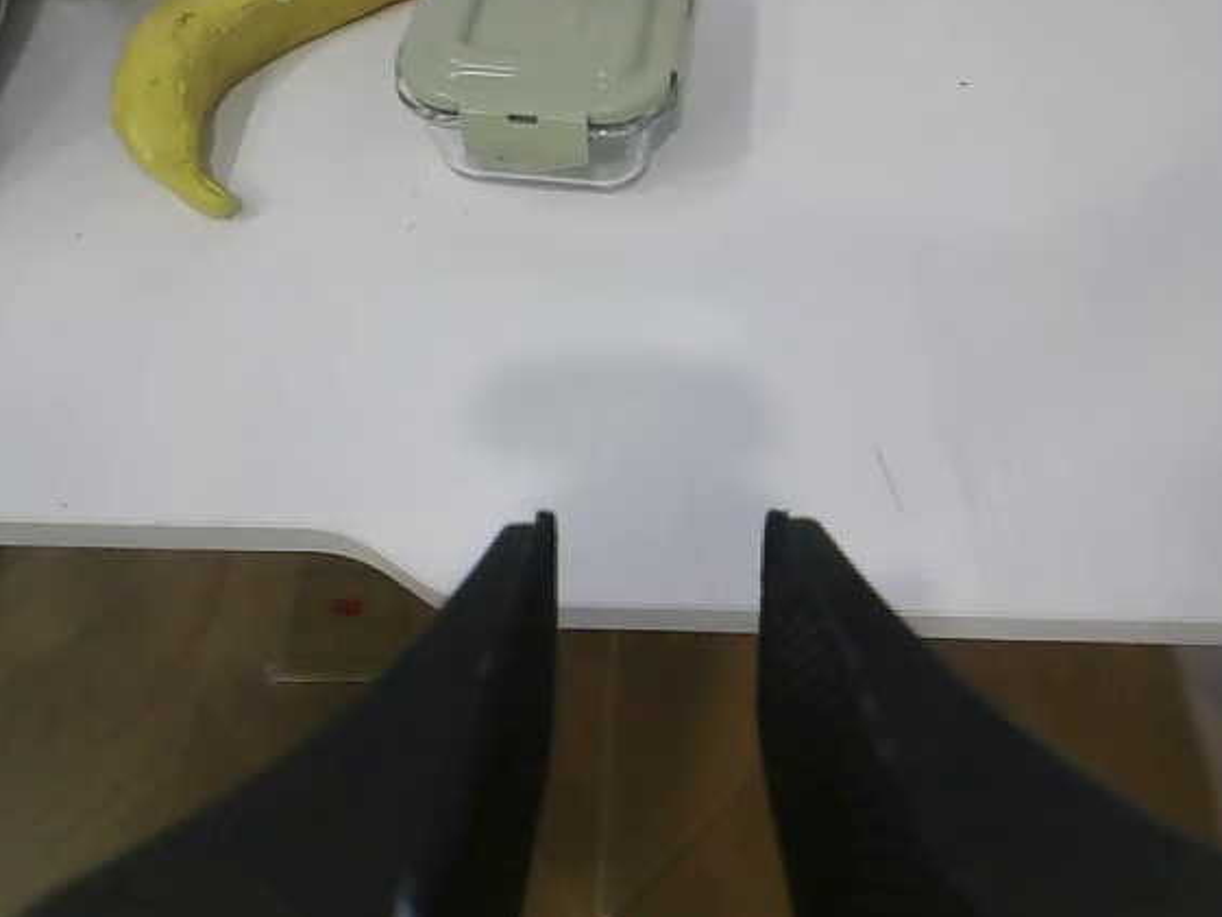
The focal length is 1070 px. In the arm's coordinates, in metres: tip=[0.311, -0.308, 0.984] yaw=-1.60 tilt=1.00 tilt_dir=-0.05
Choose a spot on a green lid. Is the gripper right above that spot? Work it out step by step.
Green lid: pixel (552, 27)
Where the gripper would land: (616, 859)
Offset right in the picture ≈ -0.027 m
Offset up in the picture ≈ 0.278 m
Picture right, in the arm's axes = (cos(yaw), sin(yaw)) = (cos(-1.60), sin(-1.60)) = (-0.029, -1.000)
Picture up, in the arm's axes = (-sin(yaw), cos(yaw)) = (1.000, -0.029)
Move = offset right × picture right + offset up × picture up = -0.027 × (-0.029, -1.000) + 0.278 × (1.000, -0.029) = (0.279, 0.019) m
New position = tip + move = (0.311, -0.308) + (0.279, 0.019) = (0.590, -0.289) m
Length of the move = √(0.279² + 0.019²) = 0.280 m
Lined up (within 0.02 m)? 0.280 ≥ 0.02, so no
